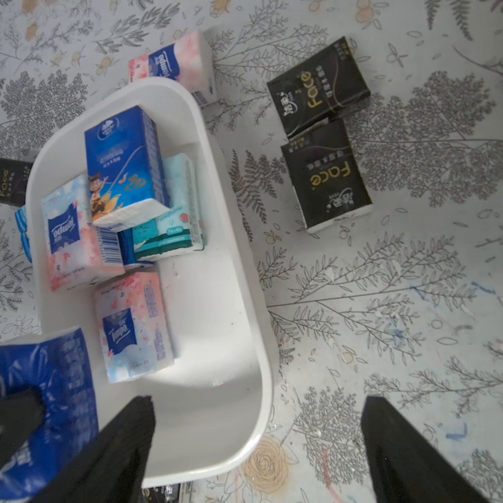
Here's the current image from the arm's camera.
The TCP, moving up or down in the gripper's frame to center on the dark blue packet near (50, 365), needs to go 2.5 centimetres down.
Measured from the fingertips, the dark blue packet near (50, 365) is 11.7 centimetres away.
